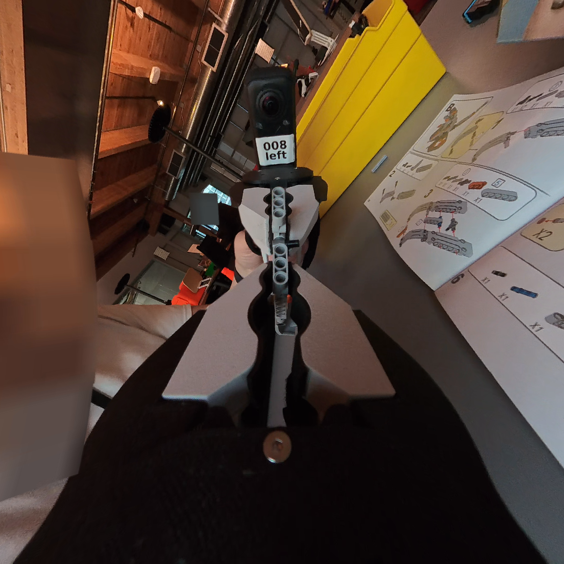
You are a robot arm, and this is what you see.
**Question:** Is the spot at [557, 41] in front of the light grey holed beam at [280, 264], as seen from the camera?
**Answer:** no

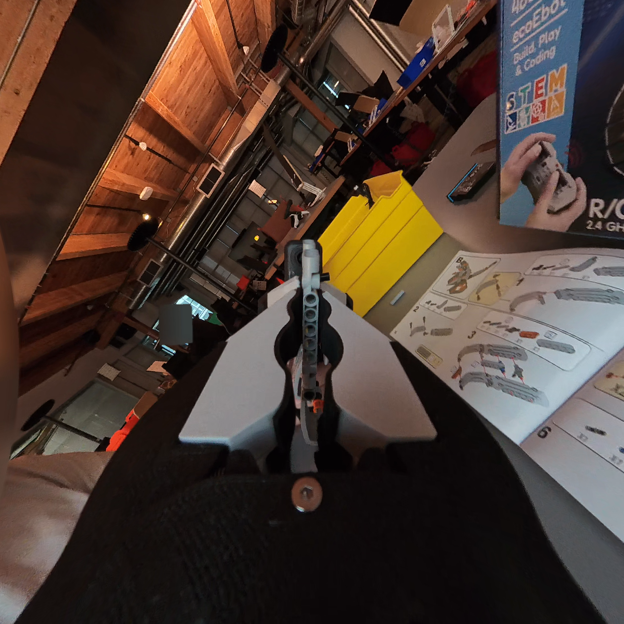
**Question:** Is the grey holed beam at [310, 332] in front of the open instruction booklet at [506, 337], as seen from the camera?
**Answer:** yes

